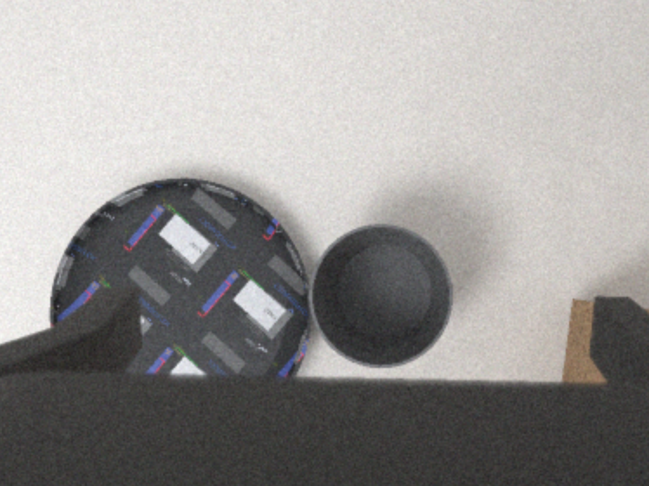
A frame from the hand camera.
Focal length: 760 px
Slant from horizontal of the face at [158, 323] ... 0 degrees
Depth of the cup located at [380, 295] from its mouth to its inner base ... 5.9 cm
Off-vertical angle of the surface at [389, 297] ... 90 degrees
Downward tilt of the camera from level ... 84 degrees
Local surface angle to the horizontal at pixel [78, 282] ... 30 degrees
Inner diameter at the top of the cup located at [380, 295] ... 5.8 cm
